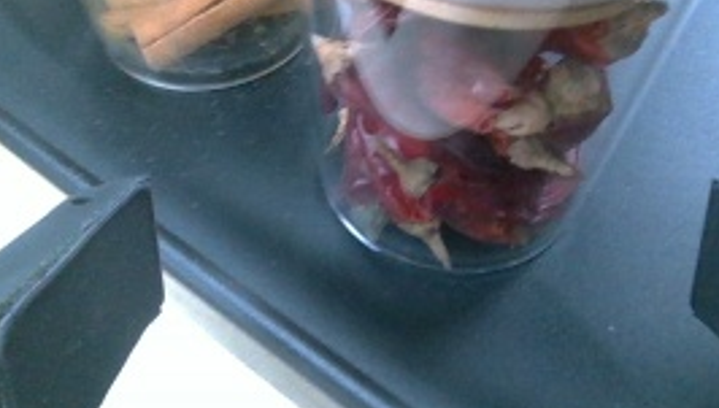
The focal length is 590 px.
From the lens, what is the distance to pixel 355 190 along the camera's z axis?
0.400ft

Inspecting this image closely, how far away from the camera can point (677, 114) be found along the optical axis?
5.91 inches

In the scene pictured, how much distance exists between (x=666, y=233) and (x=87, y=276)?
11.9 cm

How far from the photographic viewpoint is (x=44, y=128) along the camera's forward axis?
0.15 metres

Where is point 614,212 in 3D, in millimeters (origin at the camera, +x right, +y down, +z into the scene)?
(60, 2, 136)

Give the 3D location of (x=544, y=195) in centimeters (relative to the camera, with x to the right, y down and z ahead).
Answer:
(3.5, -0.2, 11.0)

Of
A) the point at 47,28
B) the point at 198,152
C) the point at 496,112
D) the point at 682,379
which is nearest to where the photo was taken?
the point at 496,112

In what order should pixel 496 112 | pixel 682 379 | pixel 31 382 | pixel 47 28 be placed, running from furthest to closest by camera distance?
pixel 47 28, pixel 682 379, pixel 496 112, pixel 31 382

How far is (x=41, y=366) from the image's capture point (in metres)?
0.07

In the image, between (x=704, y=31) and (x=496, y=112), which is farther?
(x=704, y=31)

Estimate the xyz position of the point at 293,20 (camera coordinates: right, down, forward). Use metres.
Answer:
(-0.018, -0.050, 0.158)

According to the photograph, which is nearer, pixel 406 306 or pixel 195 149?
pixel 406 306

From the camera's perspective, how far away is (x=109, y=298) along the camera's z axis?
7.8 centimetres

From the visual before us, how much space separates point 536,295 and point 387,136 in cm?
5.2

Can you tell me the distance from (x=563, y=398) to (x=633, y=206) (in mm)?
49

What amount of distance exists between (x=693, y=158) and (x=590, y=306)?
51mm

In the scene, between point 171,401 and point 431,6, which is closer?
point 431,6

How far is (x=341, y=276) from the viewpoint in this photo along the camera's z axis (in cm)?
12.9

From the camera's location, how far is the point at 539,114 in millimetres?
88

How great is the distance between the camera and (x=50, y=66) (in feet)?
0.53

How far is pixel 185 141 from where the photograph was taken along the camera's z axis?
14.9 centimetres

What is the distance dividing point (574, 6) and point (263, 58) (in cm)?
10.5

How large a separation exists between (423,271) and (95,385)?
0.236 ft
